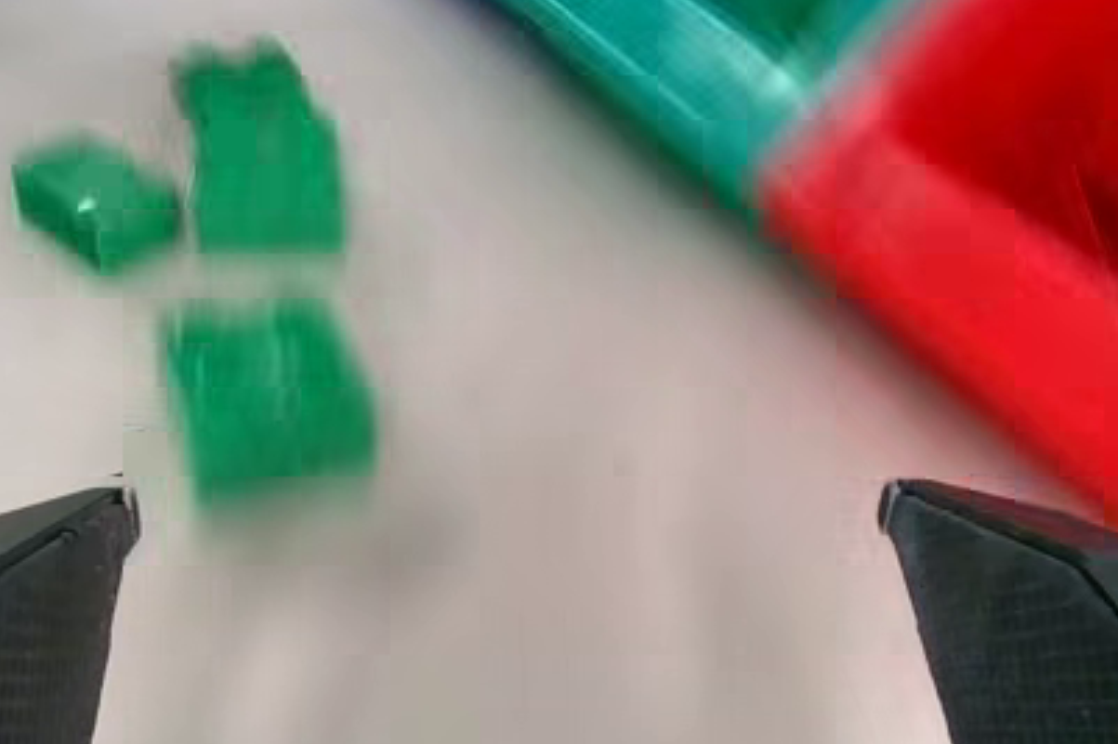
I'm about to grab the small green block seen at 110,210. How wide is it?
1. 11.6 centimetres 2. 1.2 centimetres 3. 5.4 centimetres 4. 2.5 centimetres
4.
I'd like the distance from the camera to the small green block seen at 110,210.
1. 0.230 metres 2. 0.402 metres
1.
